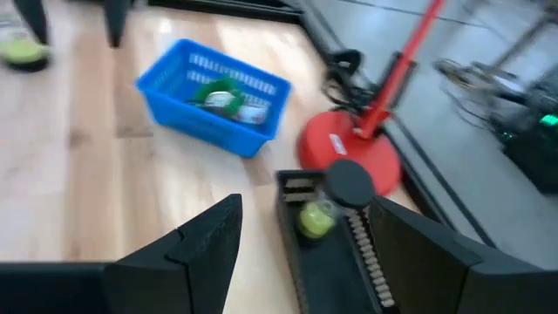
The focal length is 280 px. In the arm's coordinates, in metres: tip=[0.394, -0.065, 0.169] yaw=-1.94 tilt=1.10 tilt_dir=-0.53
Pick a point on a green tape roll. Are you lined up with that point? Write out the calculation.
Green tape roll: pixel (218, 90)
Going straight down, the gripper lands at: (226, 313)
Gap right in the picture ≈ -0.048 m
Gap up in the picture ≈ 0.246 m
Picture right, in the arm's axes = (cos(yaw), sin(yaw)) = (cos(-1.94), sin(-1.94)) = (-0.361, -0.933)
Picture up, in the arm's axes = (-sin(yaw), cos(yaw)) = (0.933, -0.361)
Move = gap right × picture right + gap up × picture up = -0.048 × (-0.361, -0.933) + 0.246 × (0.933, -0.361) = (0.247, -0.044) m
New position = tip + move = (0.394, -0.065) + (0.247, -0.044) = (0.641, -0.109) m
Distance to move = √(0.247² + (-0.044)²) = 0.251 m
Lined up (within 0.02 m)? 0.251 ≥ 0.02, so no
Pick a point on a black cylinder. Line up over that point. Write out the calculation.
Black cylinder: pixel (350, 181)
Going straight down, the gripper lands at: (226, 313)
Gap right in the picture ≈ 0.077 m
Gap up in the picture ≈ 0.084 m
Picture right, in the arm's axes = (cos(yaw), sin(yaw)) = (cos(-1.94), sin(-1.94)) = (-0.361, -0.933)
Picture up, in the arm's axes = (-sin(yaw), cos(yaw)) = (0.933, -0.361)
Move = gap right × picture right + gap up × picture up = 0.077 × (-0.361, -0.933) + 0.084 × (0.933, -0.361) = (0.051, -0.102) m
New position = tip + move = (0.394, -0.065) + (0.051, -0.102) = (0.445, -0.167) m
Distance to move = √(0.051² + (-0.102)²) = 0.114 m
Lined up before moving (within 0.02 m)? 0.114 ≥ 0.02, so no
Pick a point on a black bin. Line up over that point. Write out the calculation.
Black bin: pixel (327, 261)
Going straight down, the gripper lands at: (226, 313)
Gap right in the picture ≈ 0.099 m
Gap up in the picture ≈ 0.057 m
Picture right, in the arm's axes = (cos(yaw), sin(yaw)) = (cos(-1.94), sin(-1.94)) = (-0.361, -0.933)
Picture up, in the arm's axes = (-sin(yaw), cos(yaw)) = (0.933, -0.361)
Move = gap right × picture right + gap up × picture up = 0.099 × (-0.361, -0.933) + 0.057 × (0.933, -0.361) = (0.017, -0.113) m
New position = tip + move = (0.394, -0.065) + (0.017, -0.113) = (0.411, -0.178) m
Distance to move = √(0.017² + (-0.113)²) = 0.114 m
Lined up before moving (within 0.02 m)? 0.114 ≥ 0.02, so no
